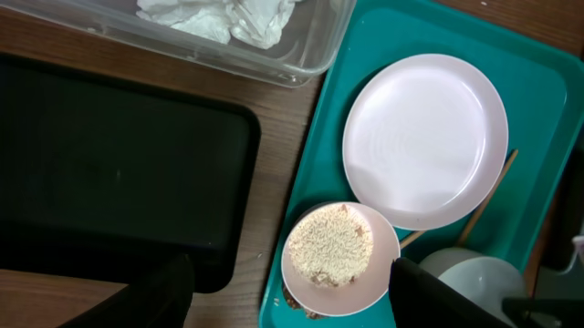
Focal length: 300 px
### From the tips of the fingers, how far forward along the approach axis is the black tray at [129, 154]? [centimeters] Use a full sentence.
The approach depth from the fingertips to the black tray at [129, 154] is about 19.6 centimeters.

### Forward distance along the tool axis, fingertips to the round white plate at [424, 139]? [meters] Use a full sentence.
The axial distance from the jaws to the round white plate at [424, 139] is 0.237 meters.

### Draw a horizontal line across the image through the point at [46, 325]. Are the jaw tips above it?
Yes.

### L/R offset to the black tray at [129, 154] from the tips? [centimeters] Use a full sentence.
The lateral move that lines the hand up with the black tray at [129, 154] is 16.2 centimeters left.

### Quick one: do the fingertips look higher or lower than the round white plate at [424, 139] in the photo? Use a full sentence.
In the photo, the fingertips appear lower than the round white plate at [424, 139].

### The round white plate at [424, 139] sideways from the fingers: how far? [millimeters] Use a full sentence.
The lateral move that lines the hand up with the round white plate at [424, 139] is 147 millimeters right.

